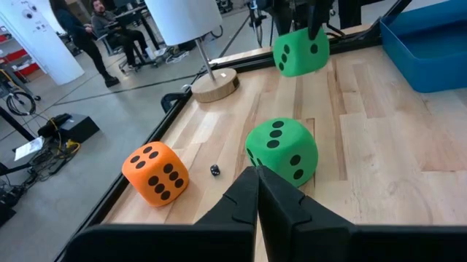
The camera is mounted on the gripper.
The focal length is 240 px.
A hand sweeping in sideways from the left side of the frame would come level with which one first, the orange-red die seen at x=155, y=171 or the bright green die seen at x=281, y=148?
Answer: the orange-red die
Shove the orange-red die seen at x=155, y=171 away from the bright green die seen at x=281, y=148: does it go right or left in this picture?
Answer: left
